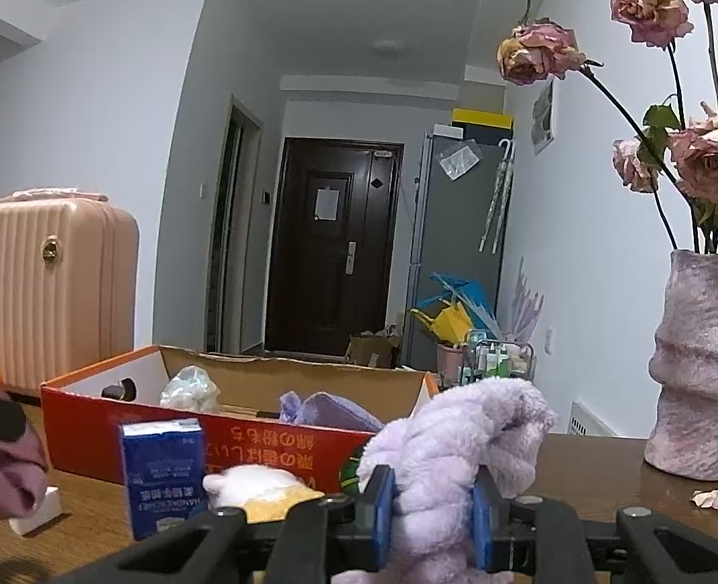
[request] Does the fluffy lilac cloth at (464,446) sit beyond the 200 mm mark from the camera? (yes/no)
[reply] no
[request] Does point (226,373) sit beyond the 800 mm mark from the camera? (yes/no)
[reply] no
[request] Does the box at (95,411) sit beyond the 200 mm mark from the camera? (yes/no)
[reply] yes
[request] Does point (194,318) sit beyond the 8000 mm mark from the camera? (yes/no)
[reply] no
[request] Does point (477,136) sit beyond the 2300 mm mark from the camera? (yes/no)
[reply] yes
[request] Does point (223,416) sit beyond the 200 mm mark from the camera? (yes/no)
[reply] yes
